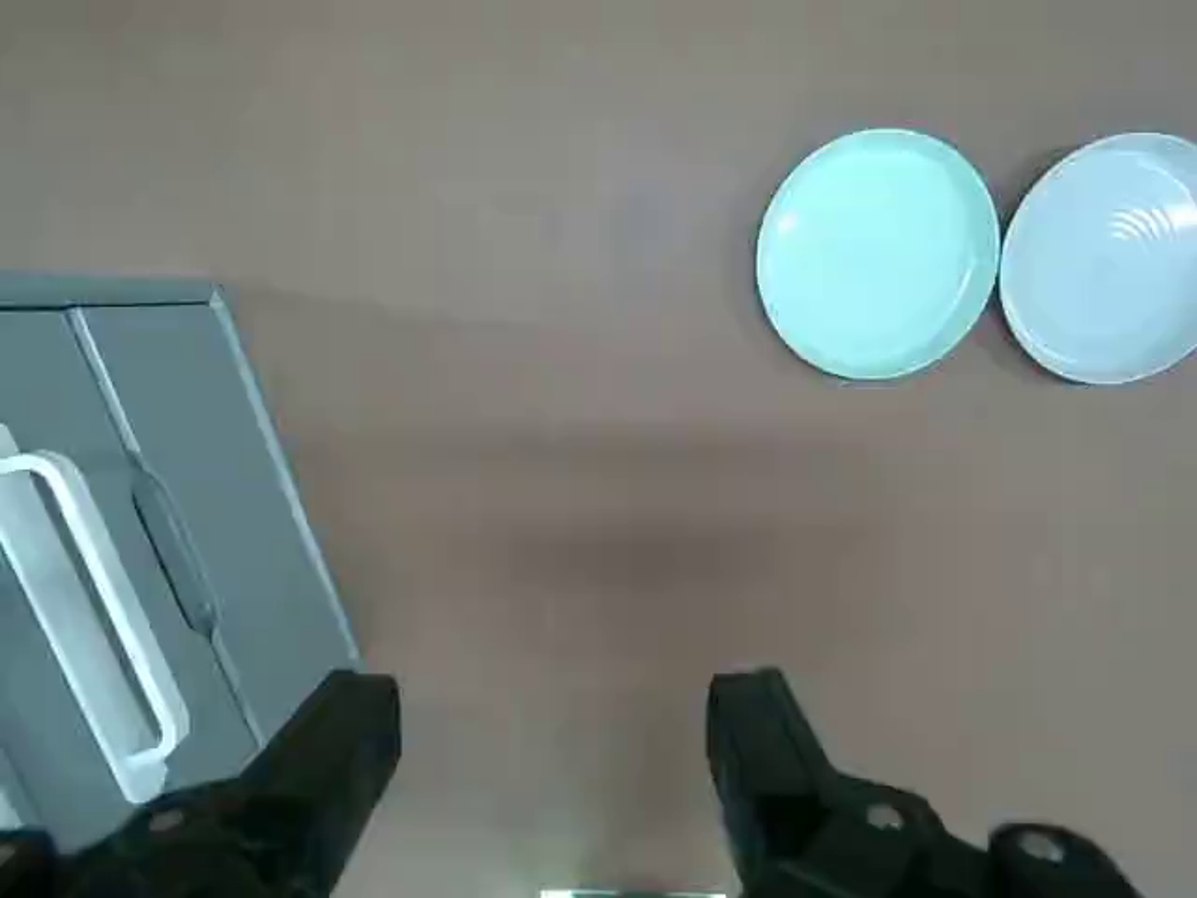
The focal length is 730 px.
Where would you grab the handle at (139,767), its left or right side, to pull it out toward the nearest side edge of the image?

left

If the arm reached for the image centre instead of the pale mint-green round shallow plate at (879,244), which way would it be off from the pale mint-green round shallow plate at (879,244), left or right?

left

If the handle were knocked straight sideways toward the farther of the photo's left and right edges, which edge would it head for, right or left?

right

